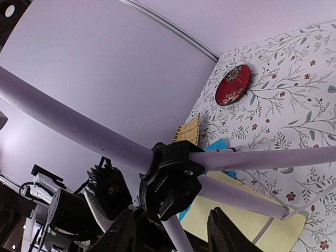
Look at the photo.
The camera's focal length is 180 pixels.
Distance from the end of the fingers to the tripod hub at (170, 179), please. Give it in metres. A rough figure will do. 0.03 metres
